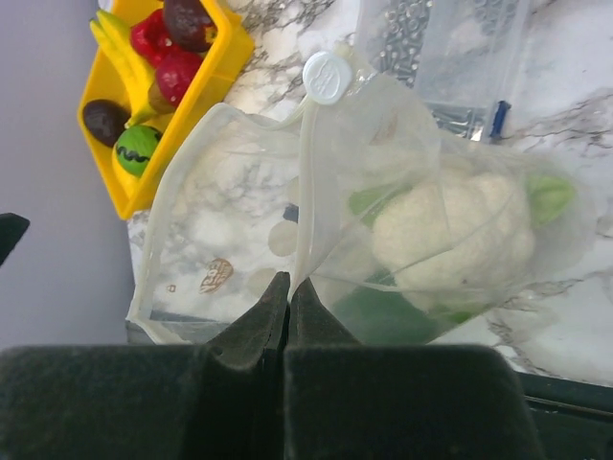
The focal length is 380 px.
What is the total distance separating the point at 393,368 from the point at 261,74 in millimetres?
488

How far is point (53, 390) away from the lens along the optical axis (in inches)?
1.24

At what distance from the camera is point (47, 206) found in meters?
0.687

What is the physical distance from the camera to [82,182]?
0.735 metres

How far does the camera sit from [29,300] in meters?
0.661

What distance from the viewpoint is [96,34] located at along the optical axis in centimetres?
56.2

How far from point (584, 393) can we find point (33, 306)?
80.1 cm

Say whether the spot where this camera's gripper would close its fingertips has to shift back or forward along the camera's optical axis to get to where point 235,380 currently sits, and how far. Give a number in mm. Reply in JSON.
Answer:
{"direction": "back", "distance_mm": 105}

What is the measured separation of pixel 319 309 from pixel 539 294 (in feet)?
0.893

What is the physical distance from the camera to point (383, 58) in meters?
0.358

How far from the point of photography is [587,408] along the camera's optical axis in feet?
0.950

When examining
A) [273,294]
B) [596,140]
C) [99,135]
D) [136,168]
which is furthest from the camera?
[99,135]

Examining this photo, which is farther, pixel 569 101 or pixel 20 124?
pixel 20 124

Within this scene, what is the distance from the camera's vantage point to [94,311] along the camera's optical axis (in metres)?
0.740

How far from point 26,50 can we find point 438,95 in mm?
745

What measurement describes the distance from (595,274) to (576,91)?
13.7 cm

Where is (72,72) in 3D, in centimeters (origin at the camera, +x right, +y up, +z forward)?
(-46.5, 31.3, 73.0)

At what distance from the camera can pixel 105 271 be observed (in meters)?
0.760

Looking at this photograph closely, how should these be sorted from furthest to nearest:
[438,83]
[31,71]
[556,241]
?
[31,71], [438,83], [556,241]

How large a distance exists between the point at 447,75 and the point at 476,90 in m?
0.029

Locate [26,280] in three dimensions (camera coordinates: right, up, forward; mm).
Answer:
(-501, -85, 658)

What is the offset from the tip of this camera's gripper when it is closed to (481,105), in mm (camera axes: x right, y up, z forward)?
(149, 124, 161)

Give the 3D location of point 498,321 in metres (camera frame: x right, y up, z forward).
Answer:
(0.165, -0.078, 0.326)

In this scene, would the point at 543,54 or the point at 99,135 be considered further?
the point at 99,135

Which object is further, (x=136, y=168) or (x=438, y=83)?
(x=136, y=168)

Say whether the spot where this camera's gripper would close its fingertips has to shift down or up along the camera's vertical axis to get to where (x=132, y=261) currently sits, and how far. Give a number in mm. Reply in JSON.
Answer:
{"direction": "down", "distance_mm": 38}

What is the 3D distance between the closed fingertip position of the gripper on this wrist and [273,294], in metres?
0.030
